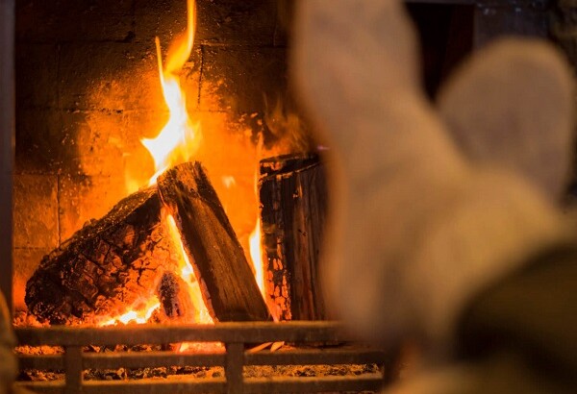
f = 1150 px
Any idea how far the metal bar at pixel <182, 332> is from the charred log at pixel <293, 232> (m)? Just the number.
0.2
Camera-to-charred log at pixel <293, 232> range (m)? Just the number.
1.4
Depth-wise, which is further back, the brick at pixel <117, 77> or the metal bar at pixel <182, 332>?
brick
